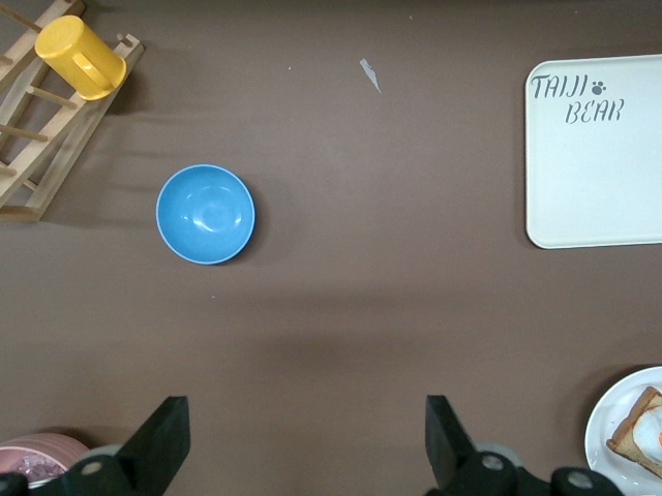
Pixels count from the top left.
[request] How far does the camera sit from pixel column 274, row 479? Report lengths in millimetres. Roughly is fine.
[reply] 630
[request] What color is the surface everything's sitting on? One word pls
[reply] Brown
[request] Depth to the blue bowl at column 205, row 214, please. Report lengths in millimetres. Roughly is fine.
[reply] 581
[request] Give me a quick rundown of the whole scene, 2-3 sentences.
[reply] A brown tabletop seen from above, with a blue bowl left of center and a yellow mug on a wooden rack at the top left. A white tray with lettering and a paw print is at the upper right, and a white plate with toast and egg is at the lower right. Two dark gripper fingers come in from the bottom edge, with a pink dish partly visible at the lower left.
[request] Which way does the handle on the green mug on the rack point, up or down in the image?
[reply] Down, but the mug is yellow.
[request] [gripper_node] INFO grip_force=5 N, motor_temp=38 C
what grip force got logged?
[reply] 5 N
